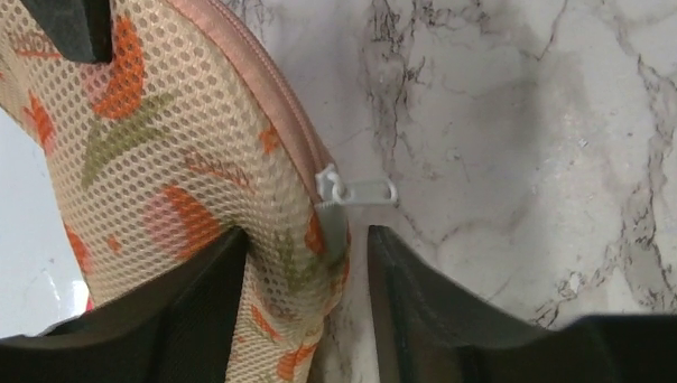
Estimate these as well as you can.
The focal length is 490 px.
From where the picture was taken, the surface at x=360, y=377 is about 25 centimetres away.
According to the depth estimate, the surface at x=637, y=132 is 20 centimetres from the camera.
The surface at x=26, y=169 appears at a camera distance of 37 centimetres.
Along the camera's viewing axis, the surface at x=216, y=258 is 11 centimetres out.
